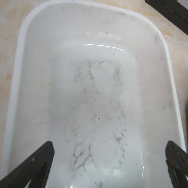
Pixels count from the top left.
Operator: How far are you from the white tub at (18, 72)? Measure from the fingertips.
Robot: 9.6 cm.
